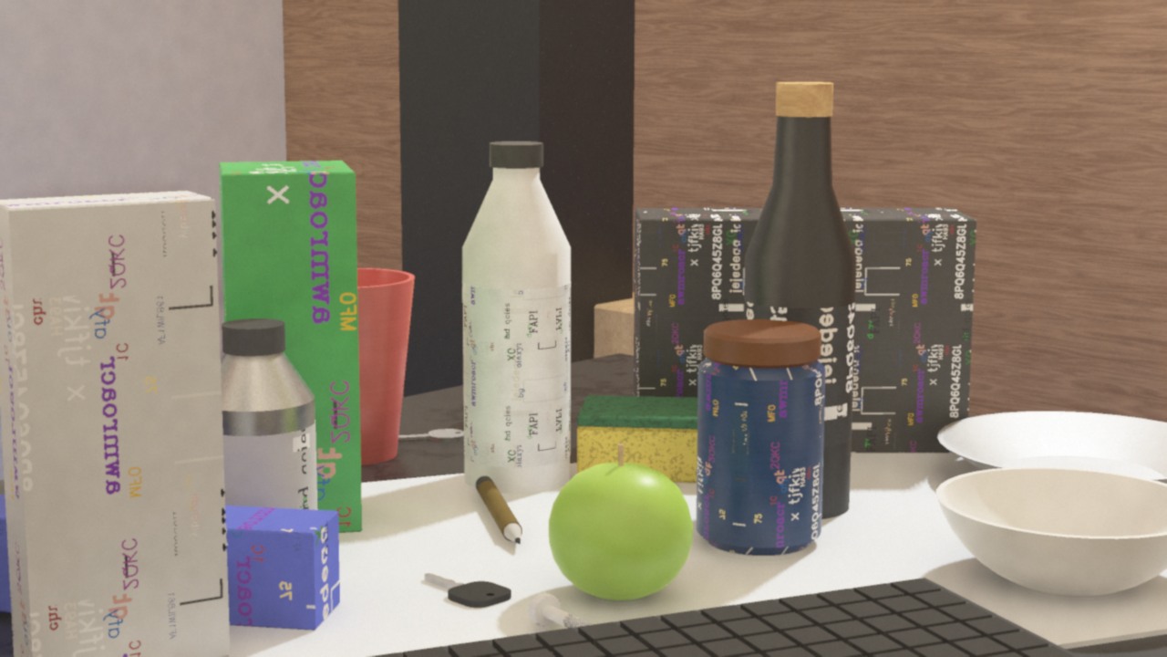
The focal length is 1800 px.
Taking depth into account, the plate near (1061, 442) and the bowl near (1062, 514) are 19.4 centimeters apart.
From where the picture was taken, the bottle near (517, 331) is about 99.8 centimeters away.
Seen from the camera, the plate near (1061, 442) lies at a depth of 109.8 centimeters.
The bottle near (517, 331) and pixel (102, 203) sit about 33.4 centimeters from each other.
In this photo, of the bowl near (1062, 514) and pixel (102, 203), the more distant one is the bowl near (1062, 514).
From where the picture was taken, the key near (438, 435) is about 114.9 centimeters away.
